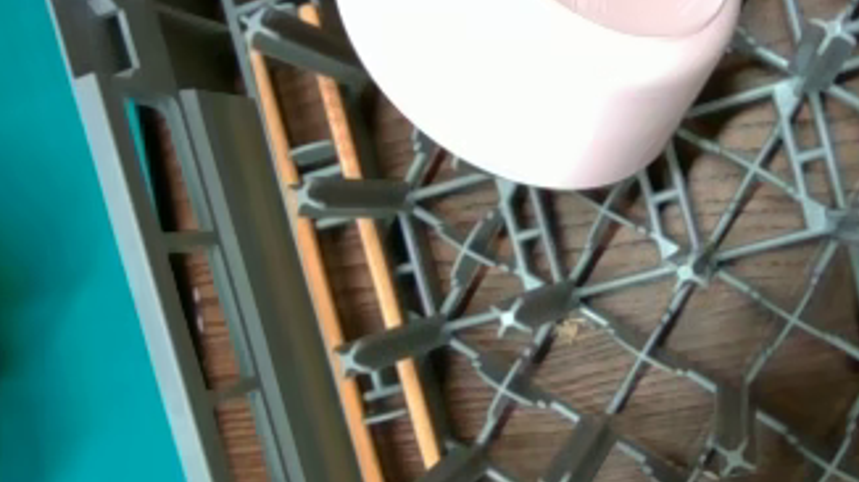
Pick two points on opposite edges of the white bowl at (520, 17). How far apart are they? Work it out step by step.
Real size: about 10.6 cm
Edges: (343, 17), (736, 17)
Size in the image = 736 - 343 = 393 px
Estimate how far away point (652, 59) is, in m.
0.218
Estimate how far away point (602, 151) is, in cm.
23.8
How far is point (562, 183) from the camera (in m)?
0.243
